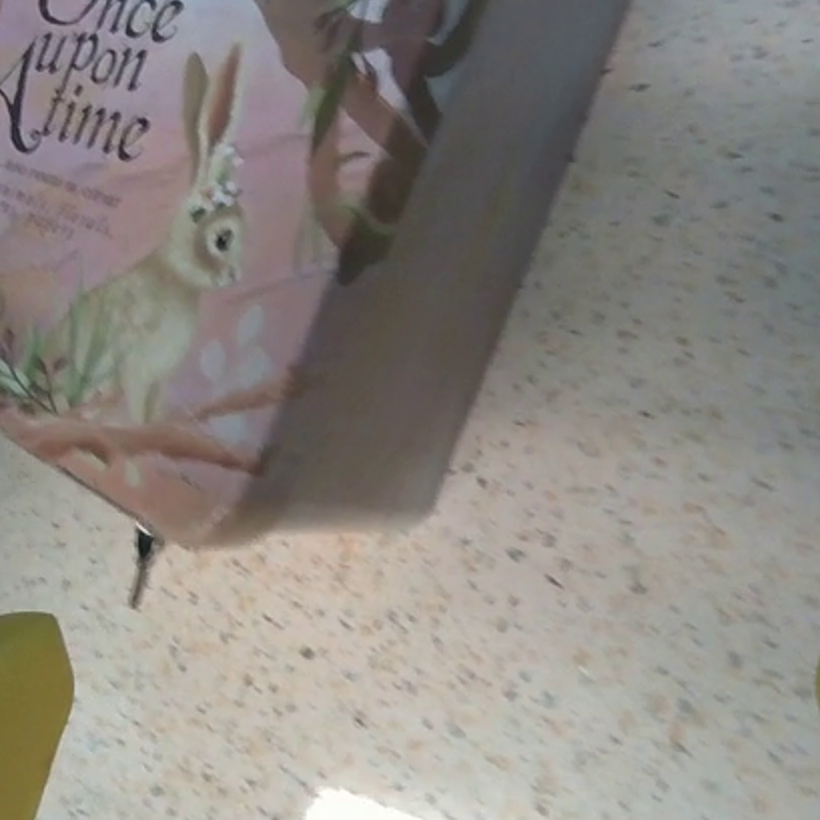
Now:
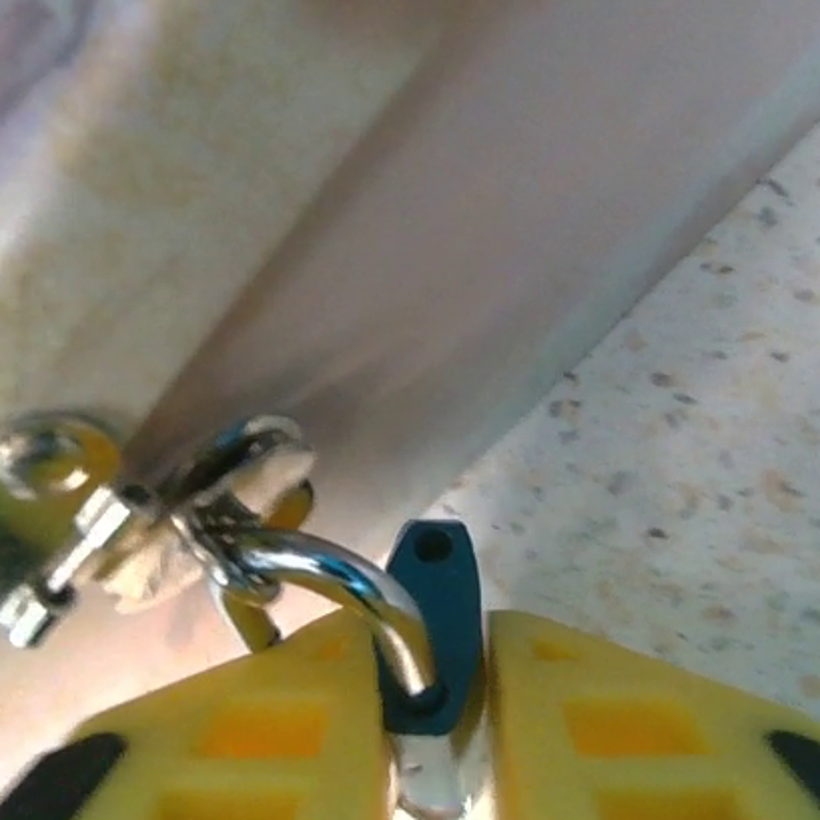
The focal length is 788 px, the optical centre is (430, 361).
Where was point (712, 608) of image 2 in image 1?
[657, 458]
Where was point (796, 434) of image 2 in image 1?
[735, 392]
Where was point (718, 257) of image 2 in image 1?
[738, 291]
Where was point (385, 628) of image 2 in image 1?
moved
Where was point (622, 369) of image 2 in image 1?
[664, 328]
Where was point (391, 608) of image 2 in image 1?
moved
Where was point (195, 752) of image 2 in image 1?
on the gripper
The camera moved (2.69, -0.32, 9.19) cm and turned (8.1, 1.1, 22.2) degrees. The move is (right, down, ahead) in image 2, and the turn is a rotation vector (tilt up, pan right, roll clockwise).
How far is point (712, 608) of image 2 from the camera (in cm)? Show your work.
Match in image 1: (657, 458)
Lens distortion: small
Without the rotation = (657, 458) rotated by (-8.1, -1.1, -22.2) degrees = (687, 477)
Parallax in y = 477 - 608 = -131 px
Pixels from centre = 477 - 361 = 116 px
Depth = (focal length × move down - pixels from centre × move ahead) / parallax = (788 × (-0.32) - 116 × 9.19) / (-131) = (-252.16 - 1066.04) / (-131) = -1318.2 / (-131) = 10.1 cm
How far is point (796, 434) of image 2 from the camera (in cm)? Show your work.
Match in image 1: (735, 392)
Lens distortion: small
Without the rotation = (735, 392) rotated by (-8.1, -1.1, -22.2) degrees = (730, 386)
Parallax in x = 730 - 796 = -66 px
Pixels from centre = 730 - 430 = 300 px
Depth = (focal length × move right - pixels from centre × move ahead) / parallax = (788 × 2.69 - 300 × 9.19) / (-66) = (2119.72 - 2757) / (-66) = -637.28 / (-66) = 9.7 cm
